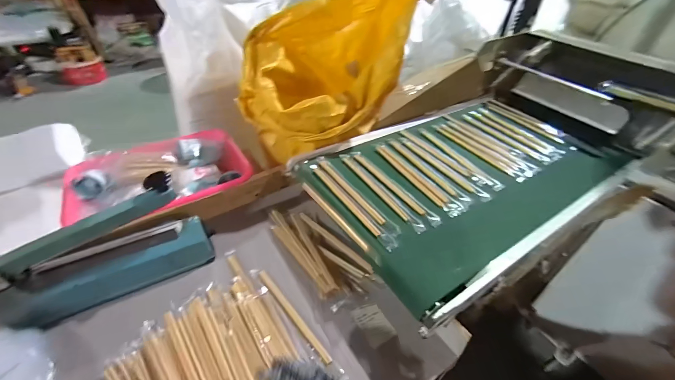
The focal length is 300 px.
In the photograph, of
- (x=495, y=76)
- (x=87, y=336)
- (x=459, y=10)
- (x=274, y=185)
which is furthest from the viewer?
(x=459, y=10)

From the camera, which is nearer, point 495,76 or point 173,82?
point 495,76

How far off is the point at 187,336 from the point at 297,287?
0.182 metres

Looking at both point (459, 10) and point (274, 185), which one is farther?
point (459, 10)

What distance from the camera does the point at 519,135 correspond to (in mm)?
750

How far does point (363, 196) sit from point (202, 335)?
1.132 feet

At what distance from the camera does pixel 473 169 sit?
651 mm

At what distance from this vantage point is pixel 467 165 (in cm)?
66.2

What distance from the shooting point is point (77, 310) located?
50.2cm

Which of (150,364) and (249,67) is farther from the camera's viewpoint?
(249,67)

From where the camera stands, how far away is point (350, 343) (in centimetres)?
47.7

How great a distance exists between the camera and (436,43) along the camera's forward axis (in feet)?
4.861

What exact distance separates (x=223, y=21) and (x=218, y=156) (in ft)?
1.350

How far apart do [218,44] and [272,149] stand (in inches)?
15.06

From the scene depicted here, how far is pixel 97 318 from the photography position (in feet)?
1.612

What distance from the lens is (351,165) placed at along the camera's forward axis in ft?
2.088

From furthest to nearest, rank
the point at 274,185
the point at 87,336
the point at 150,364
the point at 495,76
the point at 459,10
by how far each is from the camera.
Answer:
the point at 459,10
the point at 495,76
the point at 274,185
the point at 87,336
the point at 150,364

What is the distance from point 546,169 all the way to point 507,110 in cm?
27.1

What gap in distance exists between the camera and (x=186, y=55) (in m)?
0.896

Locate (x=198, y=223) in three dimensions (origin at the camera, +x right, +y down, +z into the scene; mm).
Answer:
(-255, 62, 555)

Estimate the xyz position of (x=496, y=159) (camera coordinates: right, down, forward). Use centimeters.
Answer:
(35.4, -6.7, 67.5)

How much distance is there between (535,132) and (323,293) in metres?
0.687

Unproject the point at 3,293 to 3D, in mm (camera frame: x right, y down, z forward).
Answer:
(-484, 149, 439)
